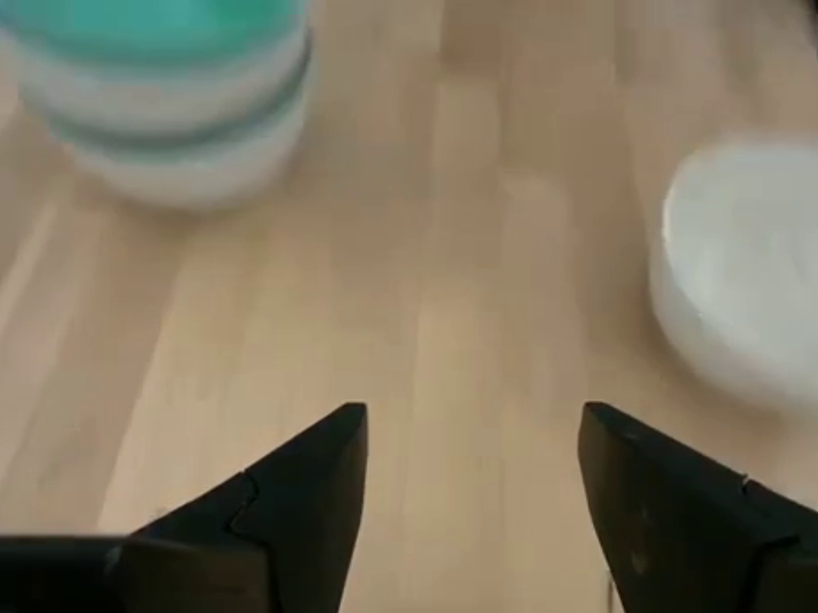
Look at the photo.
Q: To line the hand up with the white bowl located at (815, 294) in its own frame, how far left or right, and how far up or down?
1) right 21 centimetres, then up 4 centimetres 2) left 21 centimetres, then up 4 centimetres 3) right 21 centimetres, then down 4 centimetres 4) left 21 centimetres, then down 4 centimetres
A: 3)
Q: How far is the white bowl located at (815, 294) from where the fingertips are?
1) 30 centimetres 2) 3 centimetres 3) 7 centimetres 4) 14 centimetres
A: 1)
